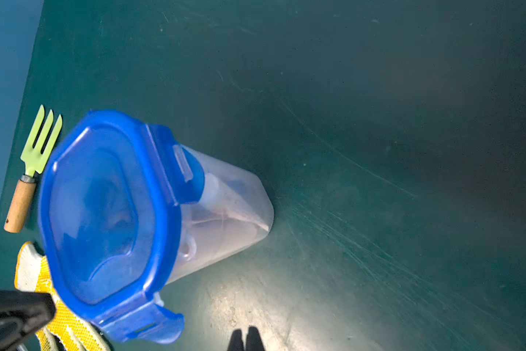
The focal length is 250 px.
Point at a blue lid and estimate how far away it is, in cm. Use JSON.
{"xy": [120, 178], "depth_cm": 11.1}
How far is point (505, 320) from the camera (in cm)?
15.6
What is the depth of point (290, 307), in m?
0.216
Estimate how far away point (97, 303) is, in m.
0.105
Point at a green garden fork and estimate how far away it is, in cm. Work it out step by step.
Position in the image: (35, 157)
Edge pixels: (6, 230), (52, 112)
Apparent span = √((52 − 6)² + (230 − 112)²) = 127 px
Physical span ≈ 19.3 cm
Distance from the camera = focal length × physical span ÷ apparent span = 250 × 19.3 ÷ 127 = 38.0 cm
